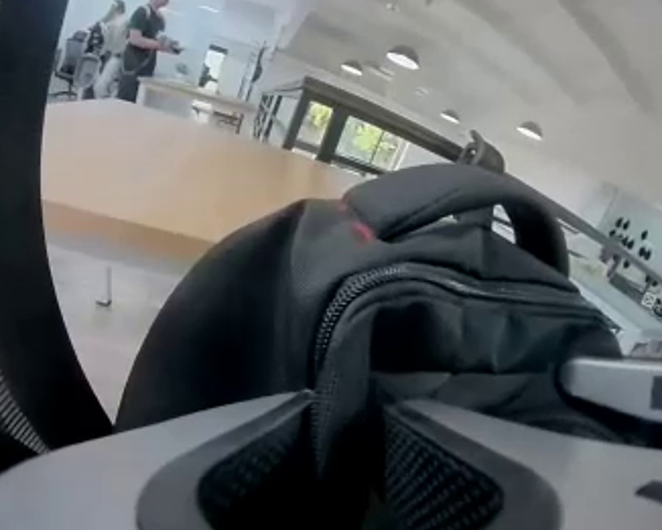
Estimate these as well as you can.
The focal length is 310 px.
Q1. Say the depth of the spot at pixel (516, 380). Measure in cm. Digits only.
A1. 16.9

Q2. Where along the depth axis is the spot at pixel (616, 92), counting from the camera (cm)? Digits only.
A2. 375.3

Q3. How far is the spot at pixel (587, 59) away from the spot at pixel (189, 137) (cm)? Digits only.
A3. 609.6

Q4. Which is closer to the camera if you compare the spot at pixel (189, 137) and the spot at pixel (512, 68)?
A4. spot at pixel (189, 137)

